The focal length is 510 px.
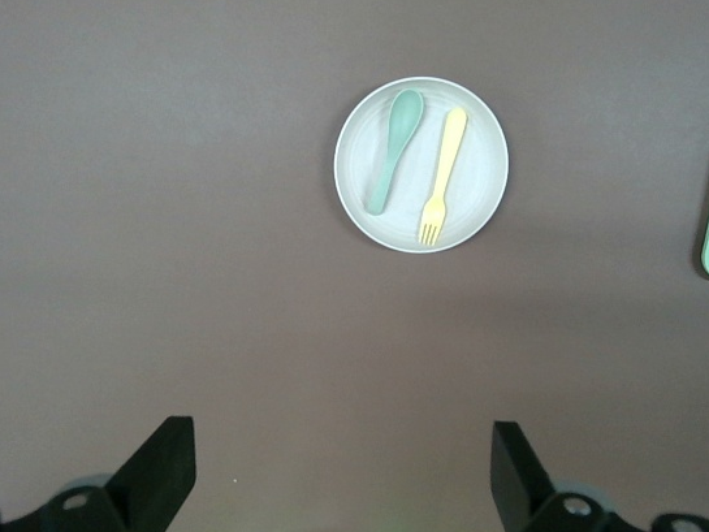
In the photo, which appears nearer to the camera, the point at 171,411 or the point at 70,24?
the point at 70,24

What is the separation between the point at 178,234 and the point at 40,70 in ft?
0.798

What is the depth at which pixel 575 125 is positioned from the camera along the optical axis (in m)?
0.580

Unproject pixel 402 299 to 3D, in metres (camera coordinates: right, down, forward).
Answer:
(0.061, 0.042, 0.633)

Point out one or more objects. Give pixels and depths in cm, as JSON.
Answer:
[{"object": "plate", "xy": [483, 169], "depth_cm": 58.7}]

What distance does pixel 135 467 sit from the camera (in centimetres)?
12.3

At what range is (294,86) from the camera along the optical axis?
587 millimetres

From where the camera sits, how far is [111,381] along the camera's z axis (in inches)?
26.50

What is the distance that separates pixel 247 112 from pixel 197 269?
20.3cm

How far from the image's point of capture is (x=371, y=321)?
0.640 metres

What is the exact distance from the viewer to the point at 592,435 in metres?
0.656

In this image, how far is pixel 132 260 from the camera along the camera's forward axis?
63.8cm

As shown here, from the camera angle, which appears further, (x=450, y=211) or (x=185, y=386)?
(x=185, y=386)

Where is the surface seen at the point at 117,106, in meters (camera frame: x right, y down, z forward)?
(-0.278, -0.189, 0.600)

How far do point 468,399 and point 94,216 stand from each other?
1.723 feet

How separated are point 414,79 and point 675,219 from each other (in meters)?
0.361

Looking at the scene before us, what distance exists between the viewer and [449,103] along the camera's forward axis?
0.573 m

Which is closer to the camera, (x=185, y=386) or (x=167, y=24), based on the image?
(x=167, y=24)
